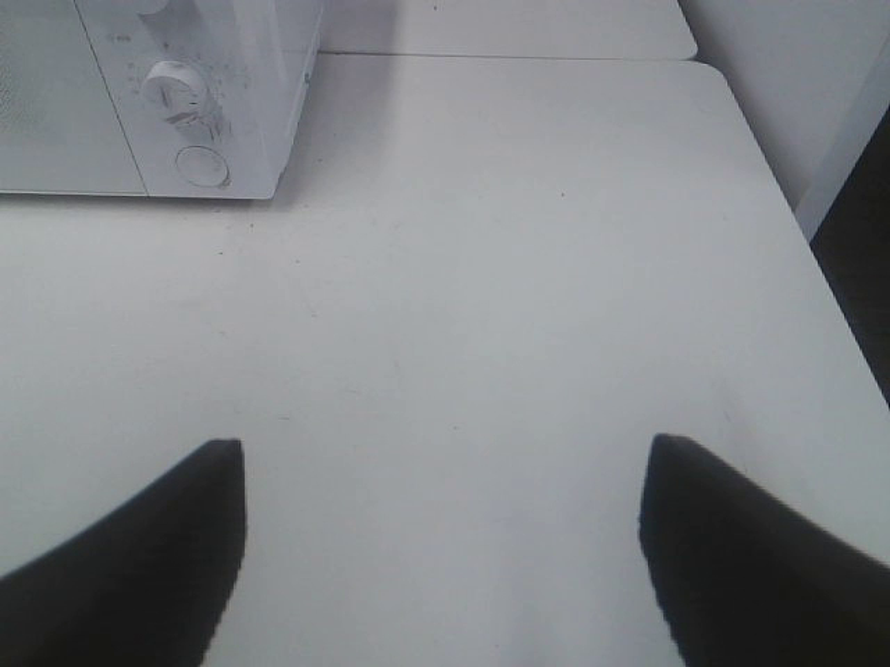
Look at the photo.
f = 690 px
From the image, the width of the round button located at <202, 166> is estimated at 3.6 cm.
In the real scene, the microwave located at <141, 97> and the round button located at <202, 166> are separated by 5.9 cm, point to point.
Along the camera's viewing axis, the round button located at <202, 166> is 49.3 cm out.
